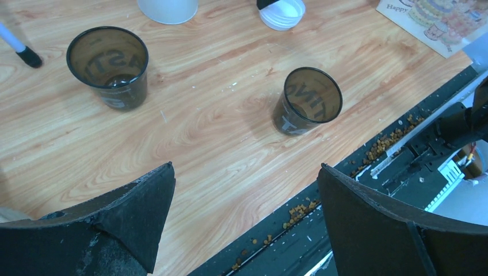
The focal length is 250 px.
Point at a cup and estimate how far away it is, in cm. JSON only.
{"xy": [309, 106], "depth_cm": 42.2}
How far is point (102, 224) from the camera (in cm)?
7.4
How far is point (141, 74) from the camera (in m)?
0.302
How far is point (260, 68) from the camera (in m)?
0.456
